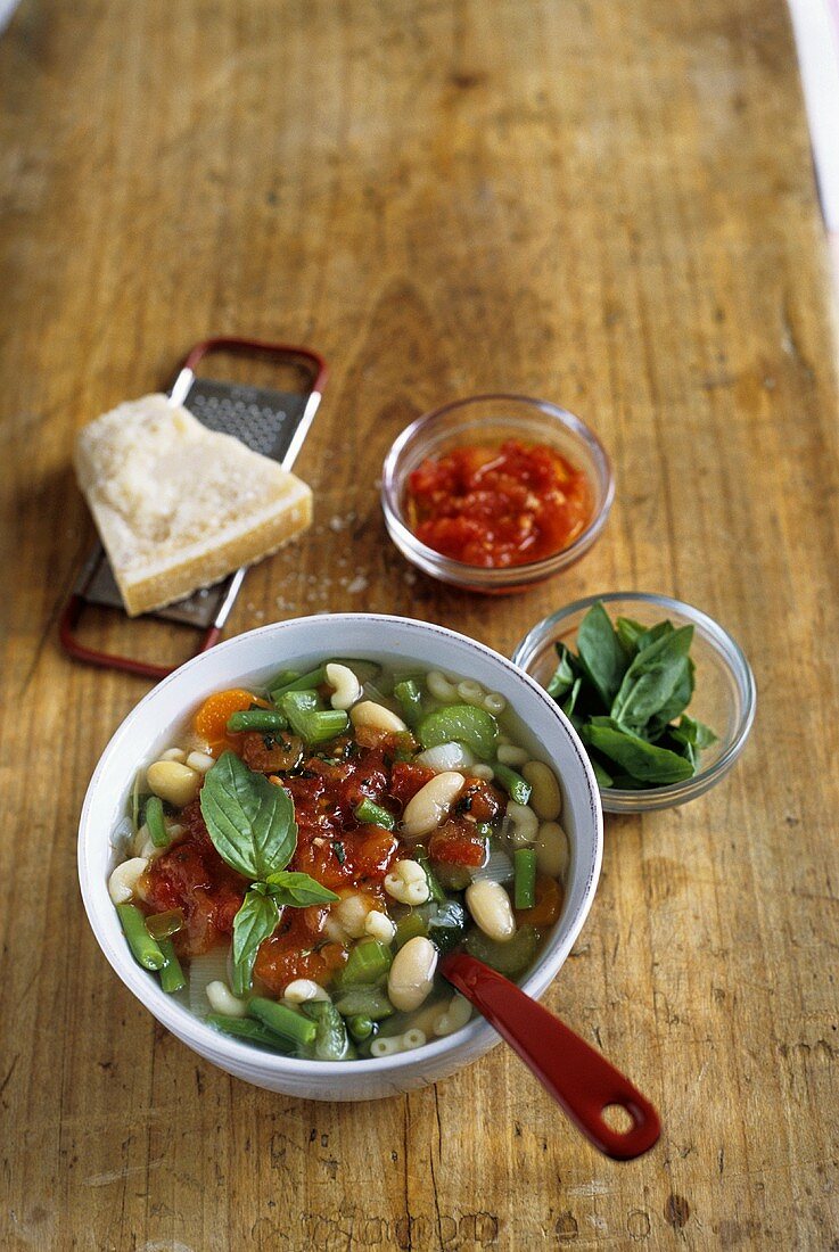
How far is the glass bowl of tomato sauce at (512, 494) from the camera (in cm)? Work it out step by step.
Edges: (380, 494), (614, 494)
True size ≈ 8.7 cm
Apparent size = 614 - 380 = 234 px
Focal length ≈ 1740 px
Distance = focal length · true size / apparent size = 1740 · 8.7 / 234 = 64.7 cm
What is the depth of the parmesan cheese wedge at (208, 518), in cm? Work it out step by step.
Edges: (114, 580), (310, 488)
True size ≈ 8.0 cm
Apparent size = √((310 - 114)² + (580 - 488)²) = 217 px
Distance = focal length · true size / apparent size = 1740 · 8.0 / 217 = 64.1 cm
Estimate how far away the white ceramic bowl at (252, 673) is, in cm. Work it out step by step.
Edges: (77, 856), (601, 856)
True size ≈ 15.6 cm
Apparent size = 601 - 77 = 524 px
Distance = focal length · true size / apparent size = 1740 · 15.6 / 524 = 51.8 cm
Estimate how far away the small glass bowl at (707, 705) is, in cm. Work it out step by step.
Edges: (588, 596), (706, 792)
True size ≈ 7.8 cm
Apparent size = √((706 - 588)² + (792 - 596)²) = 229 px
Distance = focal length · true size / apparent size = 1740 · 7.8 / 229 = 59.3 cm
